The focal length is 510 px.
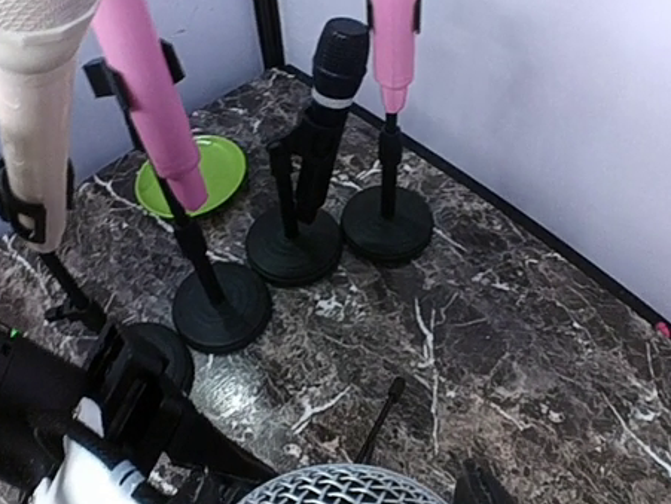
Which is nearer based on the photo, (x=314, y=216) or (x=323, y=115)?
(x=323, y=115)

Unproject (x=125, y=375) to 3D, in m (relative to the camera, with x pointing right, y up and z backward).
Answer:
(-0.073, -0.044, -0.165)

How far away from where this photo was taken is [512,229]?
592 millimetres

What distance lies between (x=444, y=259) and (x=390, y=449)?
226 mm

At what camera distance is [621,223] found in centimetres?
50.5

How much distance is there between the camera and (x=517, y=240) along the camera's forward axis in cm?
58.2

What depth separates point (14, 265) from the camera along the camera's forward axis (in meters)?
0.59

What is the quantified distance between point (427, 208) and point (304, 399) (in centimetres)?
26.5

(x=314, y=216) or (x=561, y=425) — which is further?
(x=314, y=216)

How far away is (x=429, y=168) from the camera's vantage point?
657 mm

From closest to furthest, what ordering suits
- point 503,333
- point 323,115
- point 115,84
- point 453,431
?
point 115,84
point 323,115
point 453,431
point 503,333

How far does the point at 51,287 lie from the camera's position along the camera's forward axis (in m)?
0.57

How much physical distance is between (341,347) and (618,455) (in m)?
0.31

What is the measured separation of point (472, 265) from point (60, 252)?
1.690 feet

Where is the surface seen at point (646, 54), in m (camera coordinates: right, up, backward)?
(0.277, 0.174, -0.371)

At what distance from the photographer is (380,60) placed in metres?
0.36

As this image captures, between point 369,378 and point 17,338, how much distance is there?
375 millimetres

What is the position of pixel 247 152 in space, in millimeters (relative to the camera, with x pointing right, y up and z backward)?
(-122, 138, -691)

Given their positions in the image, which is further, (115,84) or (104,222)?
(104,222)

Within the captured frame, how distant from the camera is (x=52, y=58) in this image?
146 millimetres

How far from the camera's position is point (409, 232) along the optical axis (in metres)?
0.58

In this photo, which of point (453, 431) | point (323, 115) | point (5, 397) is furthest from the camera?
point (453, 431)

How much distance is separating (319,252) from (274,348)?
120 mm
